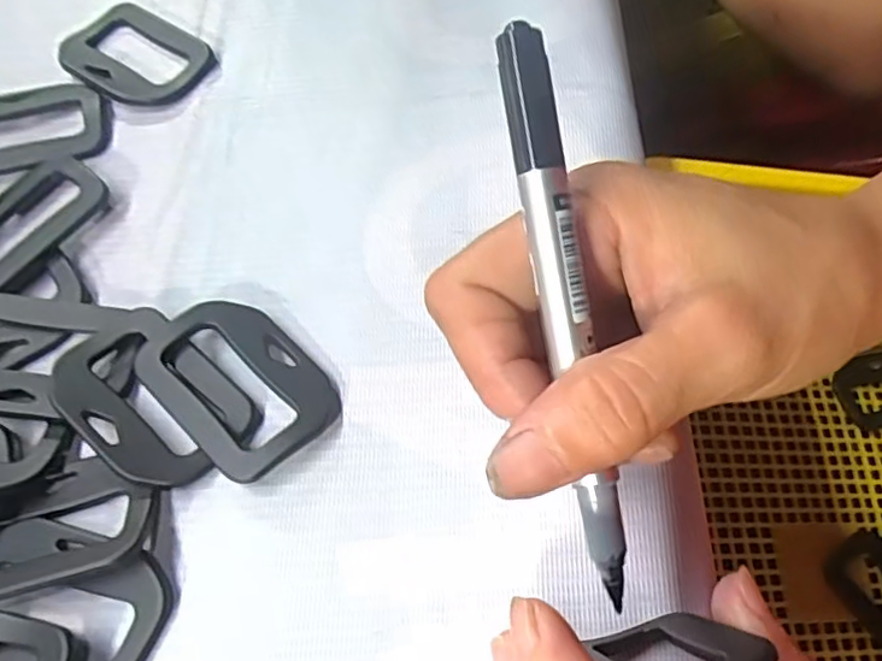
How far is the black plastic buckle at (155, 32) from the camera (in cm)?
28.5
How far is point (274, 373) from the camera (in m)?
0.216
